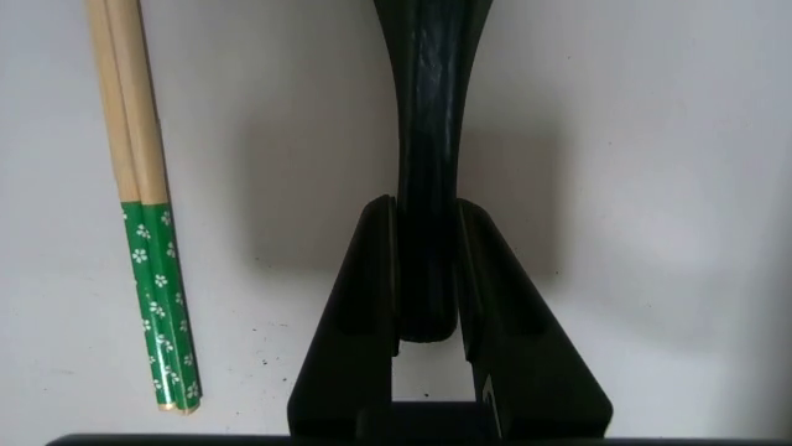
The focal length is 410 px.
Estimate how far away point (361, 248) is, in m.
0.098
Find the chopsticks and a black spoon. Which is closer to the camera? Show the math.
Chopsticks: at (141, 212), depth ≈ 12.4 cm
Black spoon: at (426, 161), depth ≈ 10.4 cm
Comparison: 10.4 < 12.4
Answer: black spoon
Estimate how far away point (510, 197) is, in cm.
12.5
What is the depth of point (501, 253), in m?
0.096
